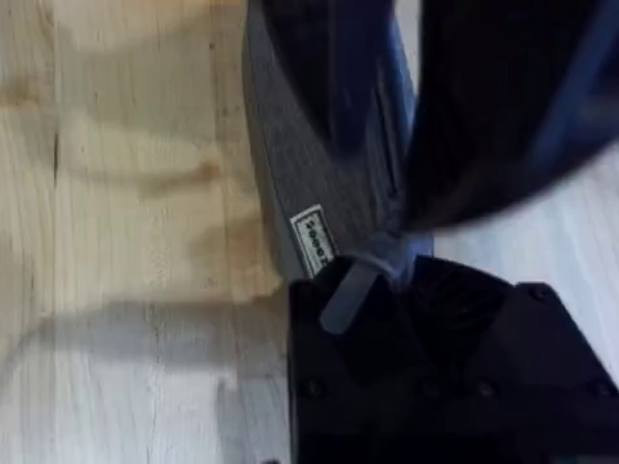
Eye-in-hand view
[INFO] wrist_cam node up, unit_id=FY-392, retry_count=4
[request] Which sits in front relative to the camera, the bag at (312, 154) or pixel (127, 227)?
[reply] the bag at (312, 154)
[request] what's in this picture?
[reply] A close view of dark gripper parts over a grey fabric pouch-like item on a pale wooden surface.
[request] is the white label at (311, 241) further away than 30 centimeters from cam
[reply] no
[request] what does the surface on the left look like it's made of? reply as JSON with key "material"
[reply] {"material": "wood"}
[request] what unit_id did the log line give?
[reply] The unit_id in the log is FY-392.
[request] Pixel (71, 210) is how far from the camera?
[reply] 25.3 centimeters
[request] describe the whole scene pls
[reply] A grey fabric item with a zipper and a small black-and-white label lies on a light wooden surface. Dark gripper parts fill much of the right side and bottom of the view, with the upper ones blurred. Soft shadows fall across the wood on the left.
